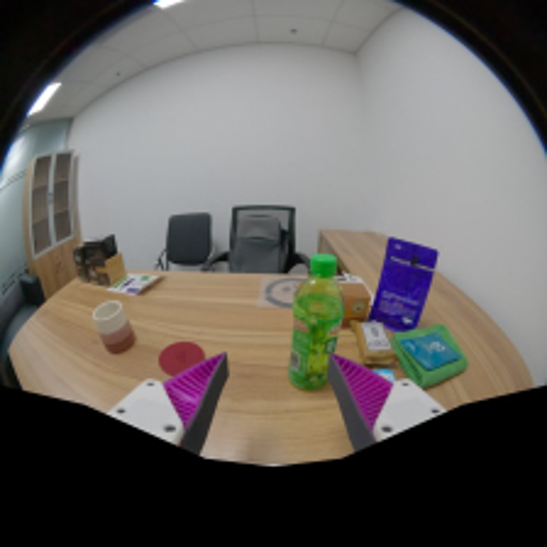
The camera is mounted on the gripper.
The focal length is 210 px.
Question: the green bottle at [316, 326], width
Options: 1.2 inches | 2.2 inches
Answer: 2.2 inches

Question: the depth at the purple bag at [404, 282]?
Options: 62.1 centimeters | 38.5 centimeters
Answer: 38.5 centimeters

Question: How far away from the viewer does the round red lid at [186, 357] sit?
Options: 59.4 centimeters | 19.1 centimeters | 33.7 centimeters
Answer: 33.7 centimeters

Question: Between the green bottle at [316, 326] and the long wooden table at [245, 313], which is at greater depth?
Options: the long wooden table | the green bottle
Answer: the long wooden table

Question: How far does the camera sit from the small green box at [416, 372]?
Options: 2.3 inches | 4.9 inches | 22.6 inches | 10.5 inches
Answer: 10.5 inches

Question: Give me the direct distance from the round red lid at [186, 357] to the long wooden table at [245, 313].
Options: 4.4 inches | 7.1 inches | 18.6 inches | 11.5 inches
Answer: 7.1 inches

